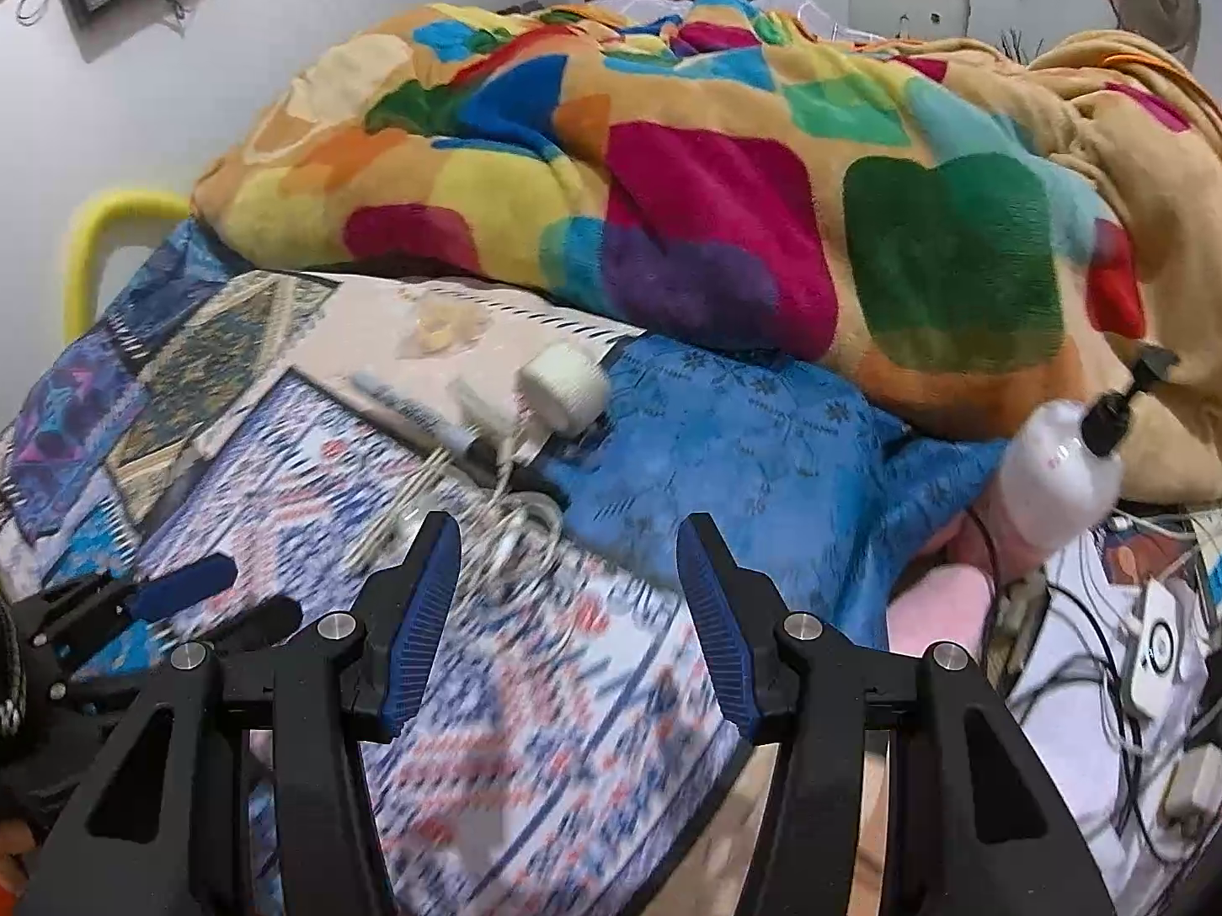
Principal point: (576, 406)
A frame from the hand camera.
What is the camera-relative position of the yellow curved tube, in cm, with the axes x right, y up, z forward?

(-94.9, 45.0, 88.7)

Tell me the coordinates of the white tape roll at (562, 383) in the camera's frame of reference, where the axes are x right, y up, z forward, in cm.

(0.0, 0.7, 21.0)

